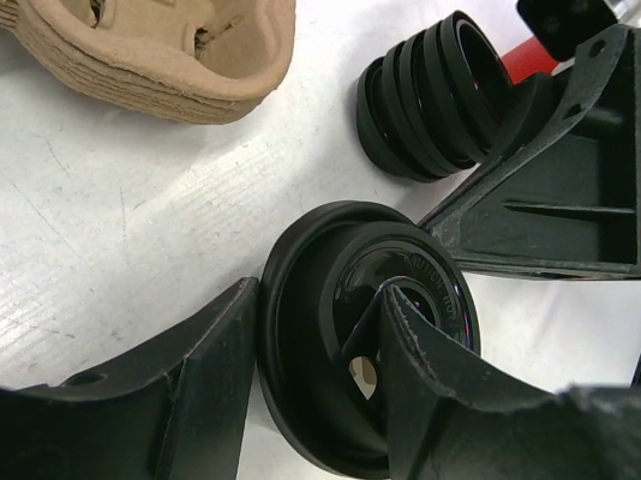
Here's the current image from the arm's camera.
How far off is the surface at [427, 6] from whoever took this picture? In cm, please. 38.1 cm
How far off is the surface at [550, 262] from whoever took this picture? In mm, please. 176 mm
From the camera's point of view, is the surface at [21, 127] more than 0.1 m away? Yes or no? yes
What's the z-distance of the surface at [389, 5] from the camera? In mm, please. 354 mm
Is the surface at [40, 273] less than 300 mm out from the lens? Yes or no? yes
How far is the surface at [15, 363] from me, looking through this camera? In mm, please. 179 mm
